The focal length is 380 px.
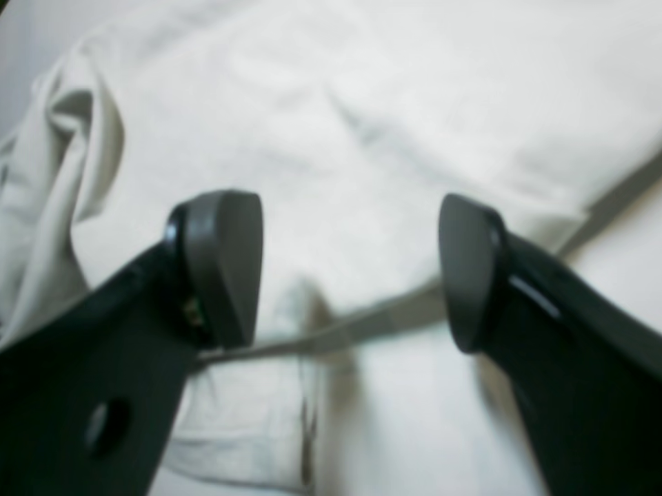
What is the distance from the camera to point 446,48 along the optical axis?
16.1cm

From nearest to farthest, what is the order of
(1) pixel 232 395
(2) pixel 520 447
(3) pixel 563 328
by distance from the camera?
(3) pixel 563 328 → (2) pixel 520 447 → (1) pixel 232 395

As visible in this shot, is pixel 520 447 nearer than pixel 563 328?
No

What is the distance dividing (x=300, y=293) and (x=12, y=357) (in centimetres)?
11.2

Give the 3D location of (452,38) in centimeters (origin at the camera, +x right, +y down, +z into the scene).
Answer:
(5.3, -9.0, 16.0)

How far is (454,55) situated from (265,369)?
160 millimetres

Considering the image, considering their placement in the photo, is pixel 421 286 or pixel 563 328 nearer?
pixel 563 328

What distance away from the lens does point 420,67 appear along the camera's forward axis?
0.164 meters

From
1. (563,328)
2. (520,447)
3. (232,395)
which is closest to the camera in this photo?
(563,328)

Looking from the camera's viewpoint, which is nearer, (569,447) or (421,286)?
(569,447)

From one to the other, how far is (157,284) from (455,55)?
0.149 metres

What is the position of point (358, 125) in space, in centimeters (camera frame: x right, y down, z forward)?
(1.2, -5.5, 16.9)

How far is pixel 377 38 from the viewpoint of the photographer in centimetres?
17.6

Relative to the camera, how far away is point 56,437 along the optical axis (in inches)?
2.18

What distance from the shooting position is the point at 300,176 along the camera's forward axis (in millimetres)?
178

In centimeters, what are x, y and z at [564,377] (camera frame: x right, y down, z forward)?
(4.2, 2.3, 6.5)

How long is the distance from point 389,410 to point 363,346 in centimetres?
2.6

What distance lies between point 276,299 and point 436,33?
0.450 ft

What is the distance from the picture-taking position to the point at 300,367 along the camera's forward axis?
0.165 metres

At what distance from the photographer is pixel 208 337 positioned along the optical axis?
9.0 cm

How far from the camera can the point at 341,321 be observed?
0.158 meters

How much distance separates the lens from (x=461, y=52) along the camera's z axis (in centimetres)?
15.8

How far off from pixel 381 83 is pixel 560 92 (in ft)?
0.237
